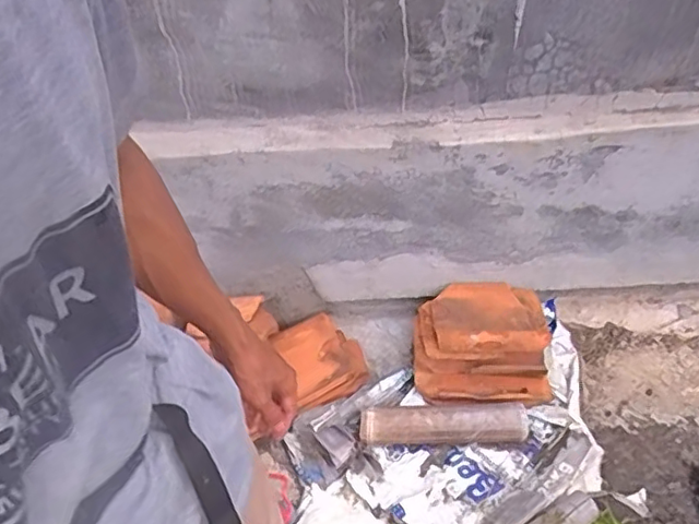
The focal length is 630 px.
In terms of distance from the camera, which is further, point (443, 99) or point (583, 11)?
point (443, 99)

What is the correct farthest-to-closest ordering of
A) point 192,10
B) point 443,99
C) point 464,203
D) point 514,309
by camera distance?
point 514,309 > point 464,203 > point 443,99 > point 192,10

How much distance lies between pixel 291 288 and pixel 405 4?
0.71m

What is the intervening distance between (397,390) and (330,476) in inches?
10.07

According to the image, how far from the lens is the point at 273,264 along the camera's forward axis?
146.0 centimetres

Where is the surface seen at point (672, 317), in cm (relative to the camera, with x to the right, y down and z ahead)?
(83.9, 14.3, 160.6)

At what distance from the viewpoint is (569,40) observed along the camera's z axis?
1103mm

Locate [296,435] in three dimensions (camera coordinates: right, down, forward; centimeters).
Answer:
(-12.0, 39.4, 143.2)

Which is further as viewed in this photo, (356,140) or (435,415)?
(435,415)

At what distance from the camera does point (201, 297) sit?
56.8 centimetres

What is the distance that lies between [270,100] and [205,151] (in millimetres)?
155

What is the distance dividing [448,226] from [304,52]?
49.2 cm

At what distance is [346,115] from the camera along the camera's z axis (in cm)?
120.6

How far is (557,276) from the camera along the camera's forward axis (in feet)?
5.01

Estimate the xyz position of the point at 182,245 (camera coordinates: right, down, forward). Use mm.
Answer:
(-141, -14, 537)

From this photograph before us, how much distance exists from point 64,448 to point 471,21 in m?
0.97

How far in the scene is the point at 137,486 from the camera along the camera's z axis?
0.43 m

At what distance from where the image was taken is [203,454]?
0.47 meters

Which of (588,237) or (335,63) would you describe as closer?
(335,63)

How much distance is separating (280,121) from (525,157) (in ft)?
1.60

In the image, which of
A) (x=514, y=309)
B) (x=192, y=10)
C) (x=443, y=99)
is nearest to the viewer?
(x=192, y=10)

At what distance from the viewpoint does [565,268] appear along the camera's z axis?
4.935ft

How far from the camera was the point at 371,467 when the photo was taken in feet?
4.48
